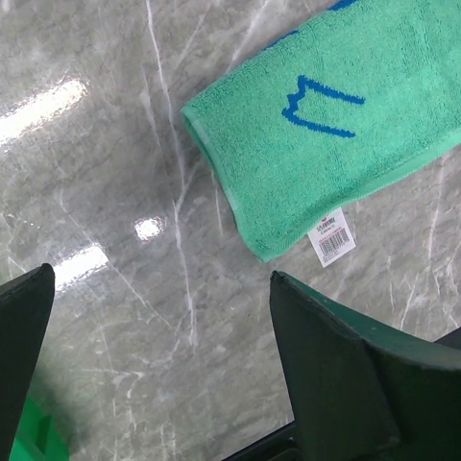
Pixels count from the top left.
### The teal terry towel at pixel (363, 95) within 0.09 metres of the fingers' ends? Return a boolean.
False

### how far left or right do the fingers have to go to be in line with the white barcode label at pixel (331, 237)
Right: 0.121 metres.

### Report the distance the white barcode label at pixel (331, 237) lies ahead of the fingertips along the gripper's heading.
0.095 metres.

